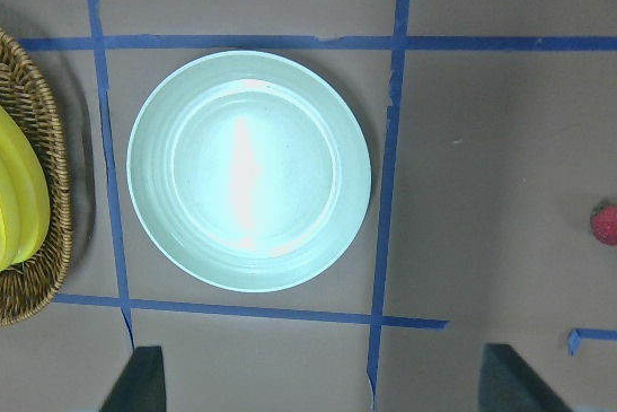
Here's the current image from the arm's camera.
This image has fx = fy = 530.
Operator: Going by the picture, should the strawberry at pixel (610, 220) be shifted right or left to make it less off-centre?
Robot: Left.
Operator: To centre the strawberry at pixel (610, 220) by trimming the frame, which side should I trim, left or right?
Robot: Left.
